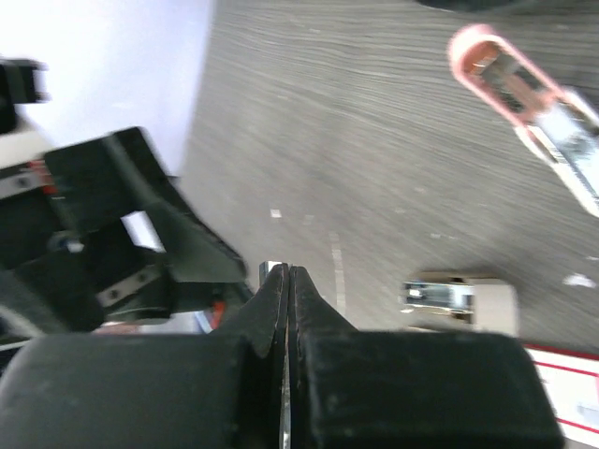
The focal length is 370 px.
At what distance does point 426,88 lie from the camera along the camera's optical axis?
0.257m

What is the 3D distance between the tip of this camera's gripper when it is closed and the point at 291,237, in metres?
0.233

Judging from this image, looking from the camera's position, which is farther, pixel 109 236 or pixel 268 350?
pixel 109 236

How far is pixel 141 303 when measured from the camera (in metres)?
0.403

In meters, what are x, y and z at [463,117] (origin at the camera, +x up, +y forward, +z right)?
(0.071, 0.233, 0.108)

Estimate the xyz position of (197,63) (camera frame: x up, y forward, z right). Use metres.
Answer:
(0.285, 0.628, -0.167)

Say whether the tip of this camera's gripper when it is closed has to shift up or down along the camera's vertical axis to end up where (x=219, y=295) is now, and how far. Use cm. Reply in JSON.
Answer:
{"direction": "down", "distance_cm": 6.9}

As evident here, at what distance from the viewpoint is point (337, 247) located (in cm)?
32.6

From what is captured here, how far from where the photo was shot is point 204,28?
604 mm

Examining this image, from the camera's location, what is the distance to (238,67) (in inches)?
19.66

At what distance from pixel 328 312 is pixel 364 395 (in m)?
0.063

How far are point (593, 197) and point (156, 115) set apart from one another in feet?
2.099

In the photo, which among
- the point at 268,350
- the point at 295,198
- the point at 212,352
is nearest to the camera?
the point at 212,352

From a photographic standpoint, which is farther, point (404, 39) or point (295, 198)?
point (295, 198)

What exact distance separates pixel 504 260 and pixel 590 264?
0.040 metres

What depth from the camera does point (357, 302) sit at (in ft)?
0.998

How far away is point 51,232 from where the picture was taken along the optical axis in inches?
7.81

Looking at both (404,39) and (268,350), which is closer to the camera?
(268,350)

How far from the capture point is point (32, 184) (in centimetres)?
19.6

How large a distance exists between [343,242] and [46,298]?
21.7cm

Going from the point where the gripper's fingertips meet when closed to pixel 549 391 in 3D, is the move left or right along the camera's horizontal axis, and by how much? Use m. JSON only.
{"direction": "right", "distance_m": 0.024}

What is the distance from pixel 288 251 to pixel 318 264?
1.98 inches

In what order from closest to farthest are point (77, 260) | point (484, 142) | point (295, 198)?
point (77, 260)
point (484, 142)
point (295, 198)

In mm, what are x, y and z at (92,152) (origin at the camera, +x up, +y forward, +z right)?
(45, 212, -117)

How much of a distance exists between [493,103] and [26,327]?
9.41 inches

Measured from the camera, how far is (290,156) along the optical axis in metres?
0.389

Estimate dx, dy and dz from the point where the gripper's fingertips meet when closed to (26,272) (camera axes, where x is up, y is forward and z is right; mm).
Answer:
(-3, 26, -127)
